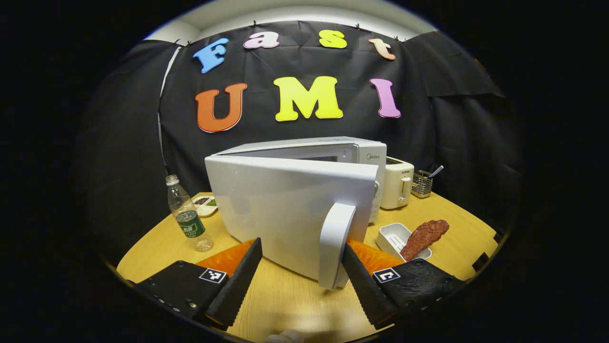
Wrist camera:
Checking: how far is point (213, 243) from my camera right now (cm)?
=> 31.6
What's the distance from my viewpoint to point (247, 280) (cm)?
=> 8.5
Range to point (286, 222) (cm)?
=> 17.5
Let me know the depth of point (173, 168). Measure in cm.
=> 66.3
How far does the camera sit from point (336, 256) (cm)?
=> 11.6
